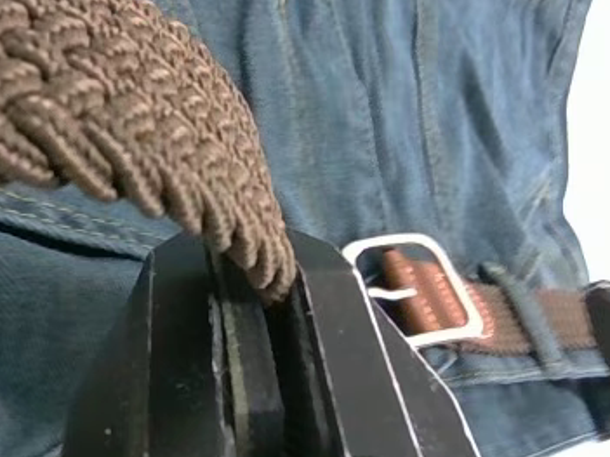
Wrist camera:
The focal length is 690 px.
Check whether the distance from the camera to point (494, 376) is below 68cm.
Yes.

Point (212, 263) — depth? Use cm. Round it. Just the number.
8

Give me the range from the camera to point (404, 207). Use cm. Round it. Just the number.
28

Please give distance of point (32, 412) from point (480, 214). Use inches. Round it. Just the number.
9

